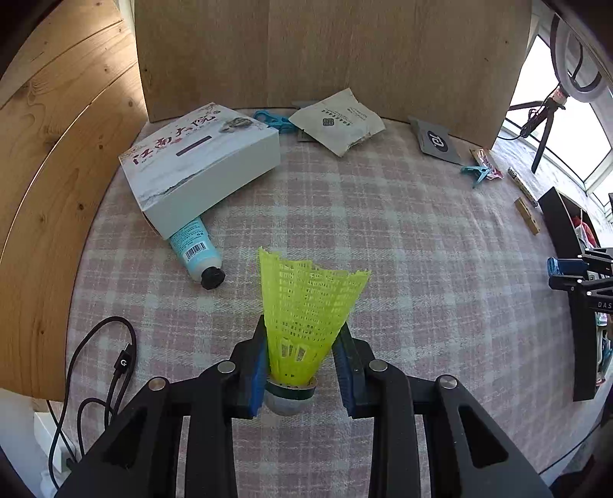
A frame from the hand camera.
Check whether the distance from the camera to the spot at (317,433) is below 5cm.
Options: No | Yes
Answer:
No
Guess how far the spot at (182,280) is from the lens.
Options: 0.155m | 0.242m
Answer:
0.155m
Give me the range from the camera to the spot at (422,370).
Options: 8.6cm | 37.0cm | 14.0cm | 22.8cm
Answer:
14.0cm
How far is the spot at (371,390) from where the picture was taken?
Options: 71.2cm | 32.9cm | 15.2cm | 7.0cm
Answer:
7.0cm
